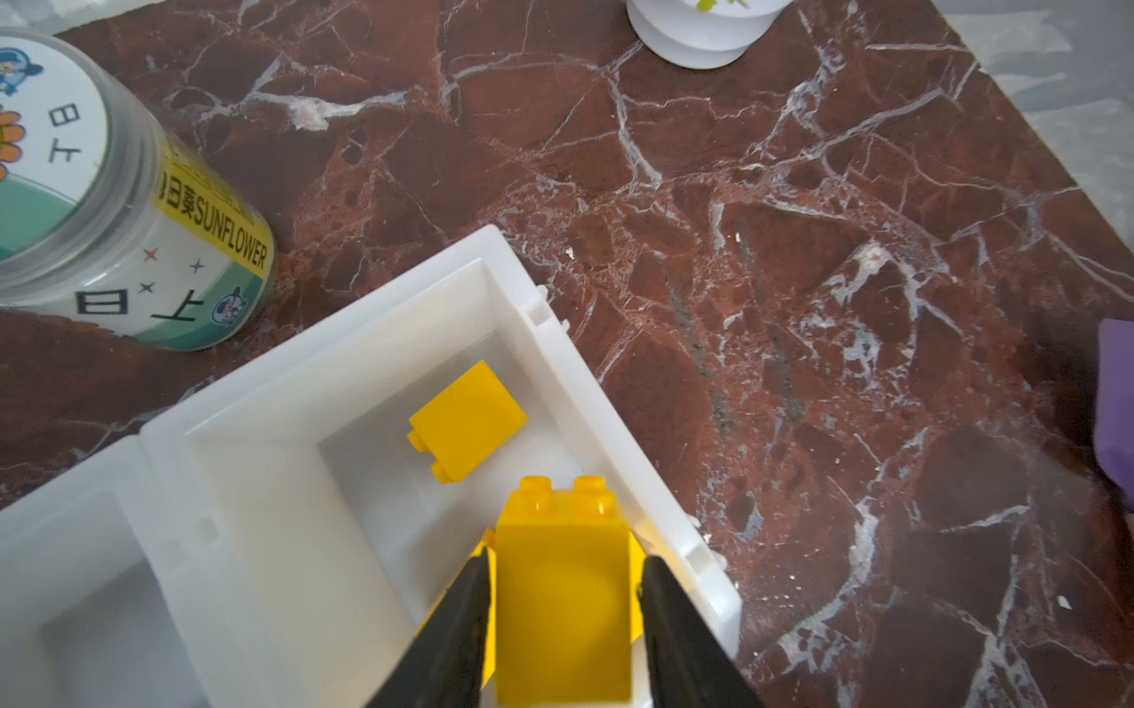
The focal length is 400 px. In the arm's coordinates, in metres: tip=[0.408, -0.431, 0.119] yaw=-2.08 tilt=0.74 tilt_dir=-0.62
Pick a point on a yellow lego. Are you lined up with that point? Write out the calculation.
Yellow lego: at (561, 587)
Spot straight below the gripper: (561, 582)
Offset right in the image ≈ -0.001 m
Offset up in the image ≈ 0.002 m
Image right, in the arm's axes = (cos(yaw), sin(yaw)) = (cos(-2.08), sin(-2.08)) = (-0.487, -0.873)
Image up, in the arm's axes = (-sin(yaw), cos(yaw)) = (0.873, -0.487)
Move = offset right × image right + offset up × image up = -0.001 × (-0.487, -0.873) + 0.002 × (0.873, -0.487) = (0.002, 0.000) m
Goal = tip + move = (0.408, -0.431) + (0.002, 0.000) = (0.410, -0.431) m
Distance to move = √(0.002² + 0.000²) = 0.002 m
Lined up (within 0.02 m)? 0.002 < 0.02, so yes
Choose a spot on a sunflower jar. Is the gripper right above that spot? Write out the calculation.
Sunflower jar: at (123, 203)
Spot straight below the gripper: (561, 582)
Offset right in the image ≈ -0.139 m
Offset up in the image ≈ 0.102 m
Image right, in the arm's axes = (cos(yaw), sin(yaw)) = (cos(-2.08), sin(-2.08)) = (-0.487, -0.873)
Image up, in the arm's axes = (-sin(yaw), cos(yaw)) = (0.873, -0.487)
Move = offset right × image right + offset up × image up = -0.139 × (-0.487, -0.873) + 0.102 × (0.873, -0.487) = (0.157, 0.072) m
Goal = tip + move = (0.408, -0.431) + (0.157, 0.072) = (0.565, -0.359) m
Distance to move = √(0.157² + 0.072²) = 0.173 m
Lined up (within 0.02 m)? 0.173 ≥ 0.02, so no
